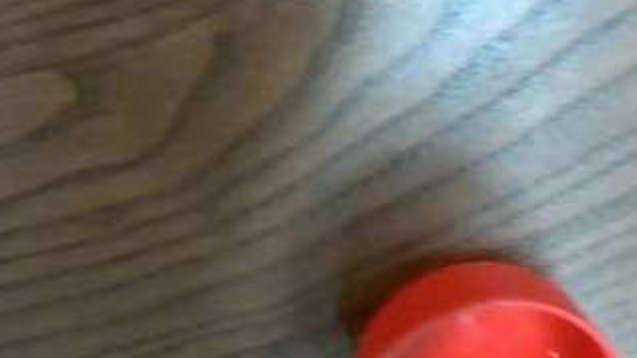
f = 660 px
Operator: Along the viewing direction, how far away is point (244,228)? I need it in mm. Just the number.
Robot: 169
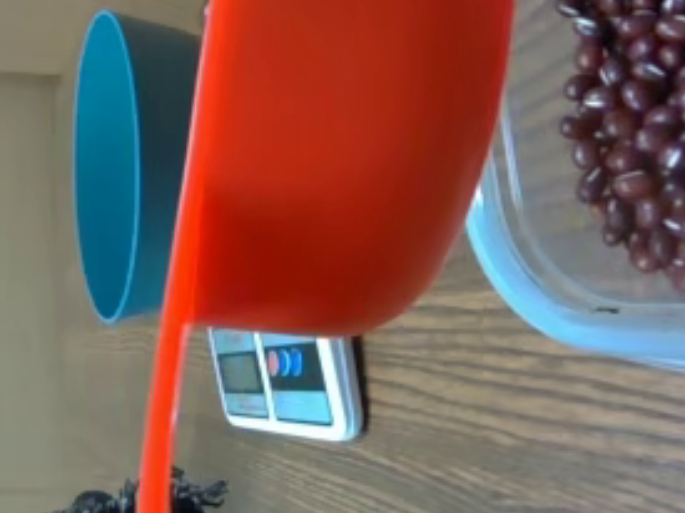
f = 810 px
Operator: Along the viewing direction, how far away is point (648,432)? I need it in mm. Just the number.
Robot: 253
